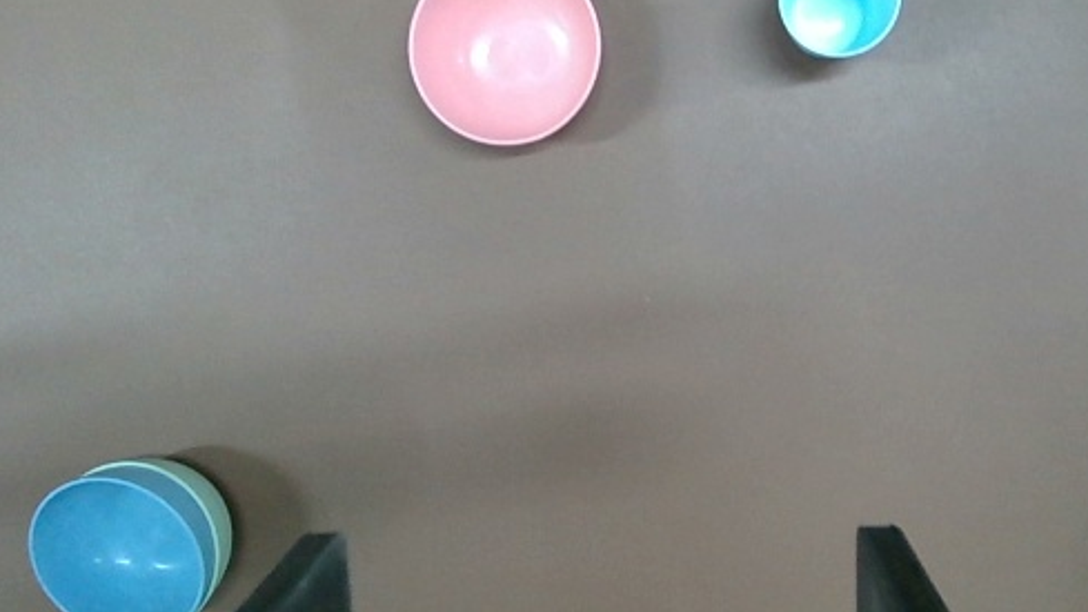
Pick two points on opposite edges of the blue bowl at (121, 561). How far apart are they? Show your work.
Physical span ≈ 13.9 cm
Edge pixels: (30, 544), (210, 572)
Span in the image = √((210 − 30)² + (572 − 544)²) = 182 px
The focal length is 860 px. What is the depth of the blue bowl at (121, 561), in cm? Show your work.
Depth = focal length × physical span / span in the image = 860 × 13.9 / 182 = 65.7 cm
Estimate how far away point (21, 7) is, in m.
0.678
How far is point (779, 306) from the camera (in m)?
0.639
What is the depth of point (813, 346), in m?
0.639
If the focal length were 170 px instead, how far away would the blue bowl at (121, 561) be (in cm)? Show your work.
Depth = focal length × physical span / span in the image = 170 × 13.9 / 182 = 13.0 cm
